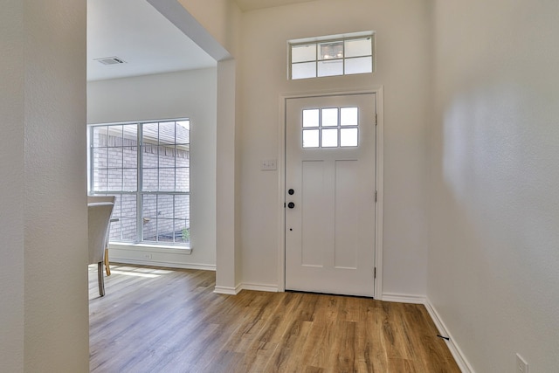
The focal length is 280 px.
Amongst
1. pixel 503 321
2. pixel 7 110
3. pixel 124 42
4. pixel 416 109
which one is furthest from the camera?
pixel 124 42

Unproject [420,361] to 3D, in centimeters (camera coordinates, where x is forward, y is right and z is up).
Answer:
(176, 90, -111)

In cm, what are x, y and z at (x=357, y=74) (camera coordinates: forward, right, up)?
(274, 77, 111)

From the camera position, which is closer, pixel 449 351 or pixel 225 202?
pixel 449 351

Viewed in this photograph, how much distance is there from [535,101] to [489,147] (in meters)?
0.39

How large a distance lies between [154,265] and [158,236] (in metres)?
0.41

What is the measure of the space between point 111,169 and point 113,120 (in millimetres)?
758

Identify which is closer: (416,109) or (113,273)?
(416,109)

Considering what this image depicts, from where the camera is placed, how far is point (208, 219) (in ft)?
12.4

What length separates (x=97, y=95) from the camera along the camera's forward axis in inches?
166

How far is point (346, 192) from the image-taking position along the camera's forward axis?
2.78 metres

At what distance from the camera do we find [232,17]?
2.81m

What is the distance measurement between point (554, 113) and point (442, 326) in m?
1.75

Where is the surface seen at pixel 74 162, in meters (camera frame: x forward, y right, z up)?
(1.24, -0.92, 0.11)

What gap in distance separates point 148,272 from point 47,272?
2.78 meters

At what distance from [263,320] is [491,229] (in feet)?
5.77

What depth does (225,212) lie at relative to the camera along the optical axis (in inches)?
114

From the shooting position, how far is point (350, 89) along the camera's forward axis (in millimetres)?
2746

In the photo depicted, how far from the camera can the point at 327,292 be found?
111 inches

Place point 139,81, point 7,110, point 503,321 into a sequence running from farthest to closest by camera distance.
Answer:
point 139,81 > point 503,321 > point 7,110

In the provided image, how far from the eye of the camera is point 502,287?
1.26 m

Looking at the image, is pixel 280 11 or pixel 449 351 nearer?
pixel 449 351

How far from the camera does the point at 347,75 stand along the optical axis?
2.76m
